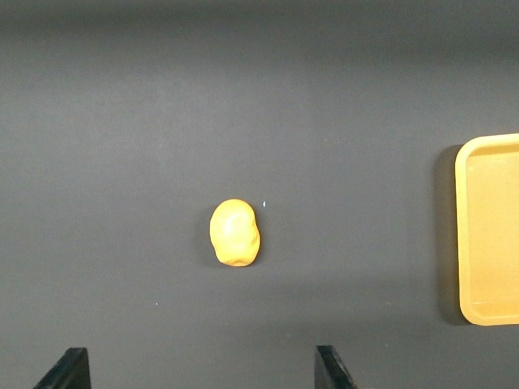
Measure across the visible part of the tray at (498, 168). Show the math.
True size ≈ 25.6 cm
Opposite edges: (498, 136), (498, 324)
Size in the image = 324 - 136 = 188 px
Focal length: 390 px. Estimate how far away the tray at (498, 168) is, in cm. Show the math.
Depth = focal length * true size / size in the image = 390 * 25.6 / 188 = 53.1 cm
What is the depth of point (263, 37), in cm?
53.4
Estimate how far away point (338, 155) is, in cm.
54.0
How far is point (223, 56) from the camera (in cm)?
53.7
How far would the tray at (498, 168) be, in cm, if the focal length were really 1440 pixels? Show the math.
Depth = focal length * true size / size in the image = 1440 * 25.6 / 188 = 196.1 cm
